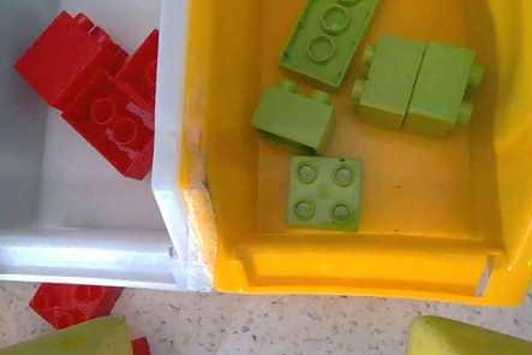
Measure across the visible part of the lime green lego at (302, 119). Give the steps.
True span ≈ 3.3 cm
Edge pixels: (259, 105), (332, 129)
Span in the image = √((332 - 259)² + (129 - 105)²) = 77 px
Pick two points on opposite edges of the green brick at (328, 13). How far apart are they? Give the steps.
True span ≈ 3.2 cm
Edge pixels: (307, 3), (365, 31)
Span in the image = √((365 - 307)² + (31 - 3)²) = 64 px
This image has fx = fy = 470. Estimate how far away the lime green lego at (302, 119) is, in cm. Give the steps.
Distance = focal length × true span / span in the image = 470 × 3.3 / 77 = 20.1 cm
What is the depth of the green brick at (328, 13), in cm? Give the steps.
Distance = focal length × true span / span in the image = 470 × 3.2 / 64 = 23.5 cm
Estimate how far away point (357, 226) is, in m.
0.198
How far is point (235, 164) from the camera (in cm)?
19.1
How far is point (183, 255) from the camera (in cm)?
18.5
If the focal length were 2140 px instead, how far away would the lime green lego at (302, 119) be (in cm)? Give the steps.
Distance = focal length × true span / span in the image = 2140 × 3.3 / 77 = 91.7 cm
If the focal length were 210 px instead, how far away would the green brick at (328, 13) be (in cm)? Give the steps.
Distance = focal length × true span / span in the image = 210 × 3.2 / 64 = 10.5 cm
